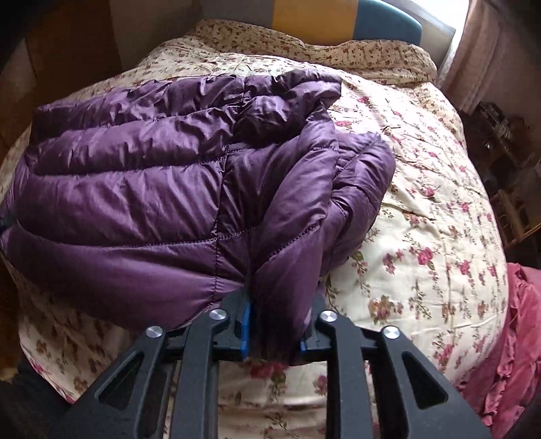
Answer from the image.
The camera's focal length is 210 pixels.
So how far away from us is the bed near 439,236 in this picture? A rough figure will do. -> about 8 inches
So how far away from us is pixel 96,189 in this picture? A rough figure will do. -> about 4 inches
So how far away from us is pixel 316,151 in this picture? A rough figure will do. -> about 4 inches
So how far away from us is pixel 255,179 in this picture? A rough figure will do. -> about 5 inches
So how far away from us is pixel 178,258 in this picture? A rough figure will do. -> about 5 inches
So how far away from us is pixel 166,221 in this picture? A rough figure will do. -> about 5 inches
